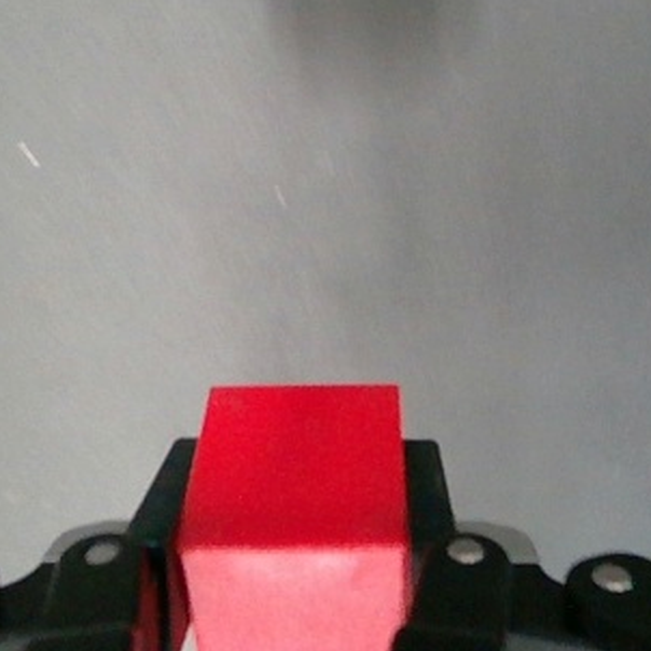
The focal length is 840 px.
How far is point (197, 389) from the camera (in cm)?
27.5
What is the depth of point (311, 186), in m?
0.236
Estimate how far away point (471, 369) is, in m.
0.279
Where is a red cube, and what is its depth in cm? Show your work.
Position in the image: (296, 552)
Opposite edges: (179, 532), (408, 532)
Size in pixels = 408 − 179 = 229 px
True size ≈ 3.4 cm
Depth = focal length × true size / size in pixels = 840 × 3.4 / 229 = 12.5 cm
